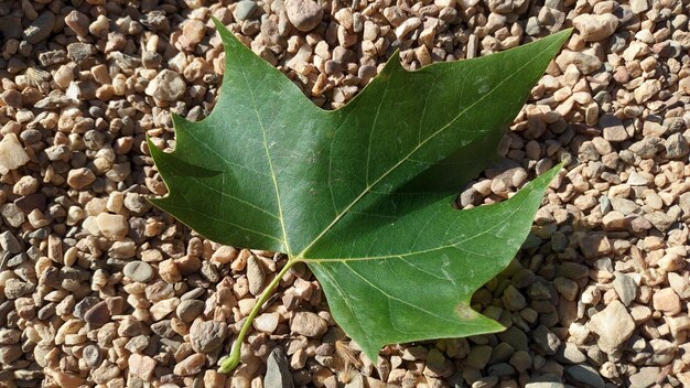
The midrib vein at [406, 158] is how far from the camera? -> 16.7in or so.
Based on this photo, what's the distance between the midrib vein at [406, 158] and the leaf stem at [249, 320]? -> Best guess: 3.7in.
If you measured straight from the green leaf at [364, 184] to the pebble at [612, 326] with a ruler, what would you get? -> Approximately 4.8in.
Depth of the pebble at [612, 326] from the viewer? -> About 17.4in from the camera.
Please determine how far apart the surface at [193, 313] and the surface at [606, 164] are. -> They're about 7.8in apart.
